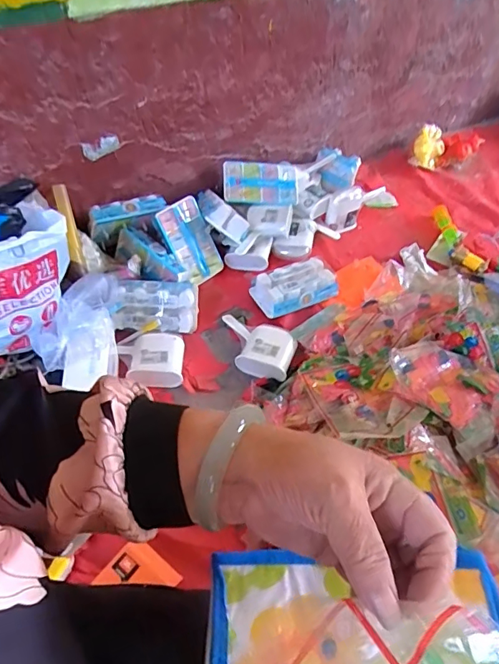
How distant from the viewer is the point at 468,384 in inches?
34.63

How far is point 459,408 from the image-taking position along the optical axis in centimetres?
84.2

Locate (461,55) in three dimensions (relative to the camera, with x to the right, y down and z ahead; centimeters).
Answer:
(63.8, -83.2, 145.2)

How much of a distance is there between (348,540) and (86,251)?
969mm

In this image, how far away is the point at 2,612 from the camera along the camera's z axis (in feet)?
0.673

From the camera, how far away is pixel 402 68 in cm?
132.0

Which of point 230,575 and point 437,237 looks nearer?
point 230,575

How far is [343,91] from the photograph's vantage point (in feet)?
4.162

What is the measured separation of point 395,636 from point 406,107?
5.019 feet

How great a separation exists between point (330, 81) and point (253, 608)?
1230mm

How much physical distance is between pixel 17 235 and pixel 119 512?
57.7 cm

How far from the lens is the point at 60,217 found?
78.1 centimetres

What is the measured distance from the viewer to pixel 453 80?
151.4 cm

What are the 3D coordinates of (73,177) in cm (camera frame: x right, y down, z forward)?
(-36.5, -32.1, 100.5)

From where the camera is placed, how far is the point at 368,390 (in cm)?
89.1

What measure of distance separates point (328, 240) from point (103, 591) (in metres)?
1.033

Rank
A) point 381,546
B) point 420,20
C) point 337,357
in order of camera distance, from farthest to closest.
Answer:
point 420,20 > point 337,357 > point 381,546

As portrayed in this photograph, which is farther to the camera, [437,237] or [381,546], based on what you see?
[437,237]

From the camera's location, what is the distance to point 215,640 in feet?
1.026

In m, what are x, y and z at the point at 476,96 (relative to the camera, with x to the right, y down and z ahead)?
(0.777, -0.805, 1.652)

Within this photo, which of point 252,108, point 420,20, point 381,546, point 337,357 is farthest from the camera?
point 420,20

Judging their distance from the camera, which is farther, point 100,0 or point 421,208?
point 421,208

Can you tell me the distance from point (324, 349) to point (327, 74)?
70.5cm
